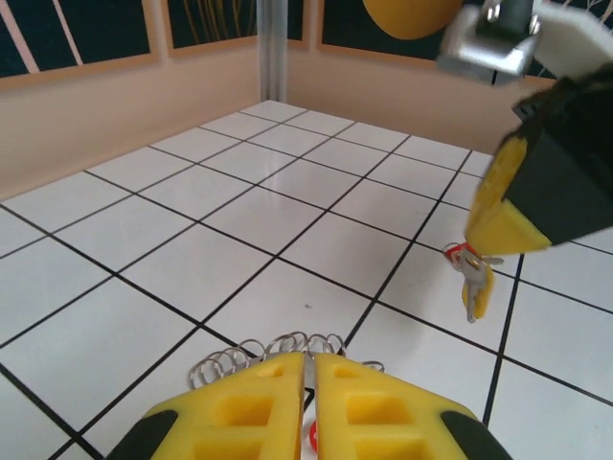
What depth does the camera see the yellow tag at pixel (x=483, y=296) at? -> The camera is 21.8 cm from the yellow tag at pixel (x=483, y=296).
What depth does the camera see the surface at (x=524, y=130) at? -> The camera is 19.9 cm from the surface at (x=524, y=130).
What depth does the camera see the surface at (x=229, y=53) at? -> The camera is 67.8 cm from the surface at (x=229, y=53).
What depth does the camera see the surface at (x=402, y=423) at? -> The camera is 6.7 cm from the surface at (x=402, y=423).
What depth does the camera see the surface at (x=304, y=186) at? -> The camera is 47.3 cm from the surface at (x=304, y=186).
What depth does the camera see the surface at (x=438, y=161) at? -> The camera is 55.3 cm from the surface at (x=438, y=161).
